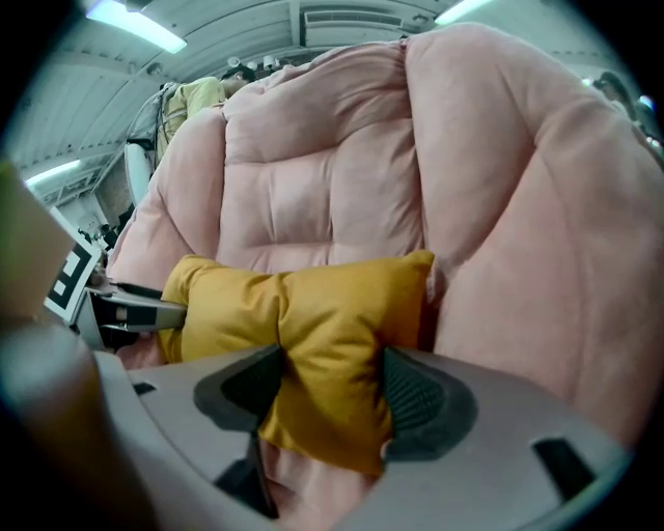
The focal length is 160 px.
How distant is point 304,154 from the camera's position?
0.627 feet

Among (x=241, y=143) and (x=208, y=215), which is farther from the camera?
(x=208, y=215)

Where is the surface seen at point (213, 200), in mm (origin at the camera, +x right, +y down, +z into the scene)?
(-227, -117, 239)

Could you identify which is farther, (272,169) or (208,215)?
(208,215)

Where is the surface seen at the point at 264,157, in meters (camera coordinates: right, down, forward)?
(-0.110, -0.165, 0.205)

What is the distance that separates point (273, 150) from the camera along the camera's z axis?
0.647 feet

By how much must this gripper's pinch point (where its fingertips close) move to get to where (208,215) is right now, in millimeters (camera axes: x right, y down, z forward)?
(-231, -143, 135)

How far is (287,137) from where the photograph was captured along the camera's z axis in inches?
7.14

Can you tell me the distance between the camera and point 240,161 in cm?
21.6

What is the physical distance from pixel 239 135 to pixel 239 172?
0.07m

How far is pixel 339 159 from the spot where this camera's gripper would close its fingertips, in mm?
194

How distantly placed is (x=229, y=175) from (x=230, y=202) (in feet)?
0.17

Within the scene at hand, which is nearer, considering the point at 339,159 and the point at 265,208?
the point at 339,159

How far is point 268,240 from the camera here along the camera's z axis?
223 millimetres

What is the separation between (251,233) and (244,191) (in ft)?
0.23

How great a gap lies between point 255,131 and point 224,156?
0.329ft

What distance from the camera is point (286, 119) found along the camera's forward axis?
0.548 ft

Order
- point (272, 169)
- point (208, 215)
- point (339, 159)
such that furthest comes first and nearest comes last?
point (208, 215)
point (272, 169)
point (339, 159)

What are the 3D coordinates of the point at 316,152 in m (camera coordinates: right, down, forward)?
(-0.024, -0.150, 0.187)

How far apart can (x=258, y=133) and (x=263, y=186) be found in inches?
3.38

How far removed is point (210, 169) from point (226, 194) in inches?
2.95

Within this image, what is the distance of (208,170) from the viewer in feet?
0.74

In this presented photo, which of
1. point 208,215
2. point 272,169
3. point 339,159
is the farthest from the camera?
point 208,215

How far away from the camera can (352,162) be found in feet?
0.55

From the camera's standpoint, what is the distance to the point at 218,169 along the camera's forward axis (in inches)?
9.10
